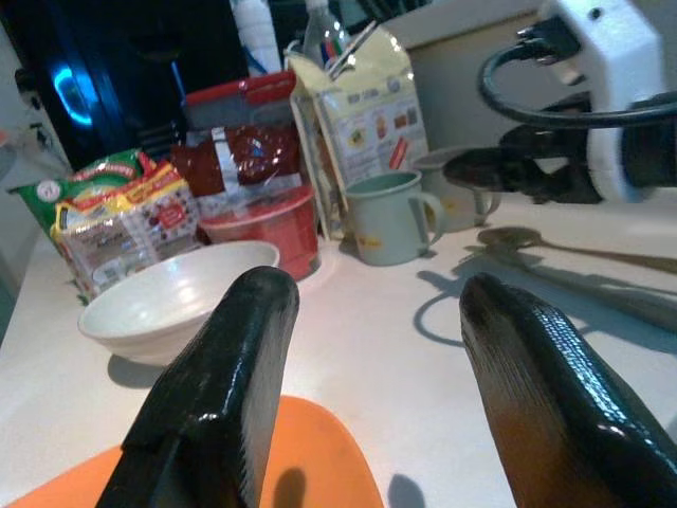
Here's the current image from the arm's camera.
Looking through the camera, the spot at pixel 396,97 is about 493 millimeters away.
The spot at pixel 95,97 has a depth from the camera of 536 millimeters.
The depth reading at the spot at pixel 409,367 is 283 millimeters.
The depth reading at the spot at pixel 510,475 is 83 millimeters.
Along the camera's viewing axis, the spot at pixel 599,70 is 199 millimeters out.
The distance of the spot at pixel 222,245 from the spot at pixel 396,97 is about 257 millimeters.
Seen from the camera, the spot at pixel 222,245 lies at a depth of 413 millimeters.
